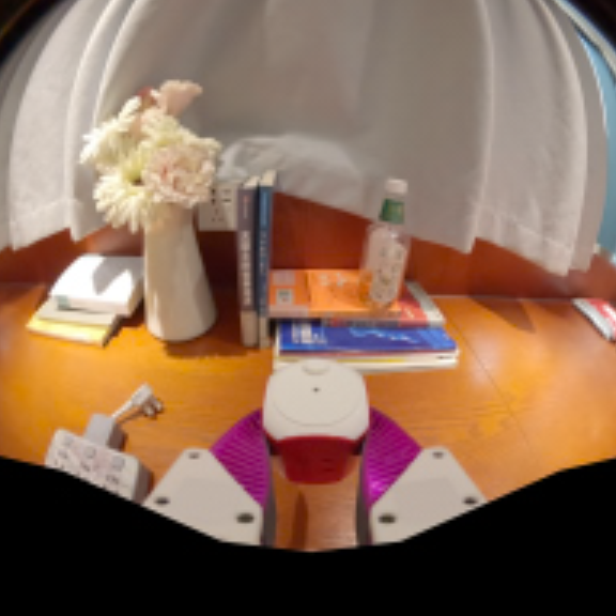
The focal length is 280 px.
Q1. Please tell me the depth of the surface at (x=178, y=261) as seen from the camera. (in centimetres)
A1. Roughly 37.2 cm.

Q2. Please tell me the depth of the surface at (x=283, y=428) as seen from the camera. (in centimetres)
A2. Roughly 11.1 cm.

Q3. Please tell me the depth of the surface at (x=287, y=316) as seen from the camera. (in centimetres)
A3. Roughly 42.6 cm.

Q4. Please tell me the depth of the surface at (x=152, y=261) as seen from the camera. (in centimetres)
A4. Roughly 36.4 cm.

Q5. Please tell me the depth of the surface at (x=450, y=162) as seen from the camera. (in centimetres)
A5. Roughly 34.2 cm.

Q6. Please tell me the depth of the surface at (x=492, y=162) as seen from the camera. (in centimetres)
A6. Roughly 40.8 cm.

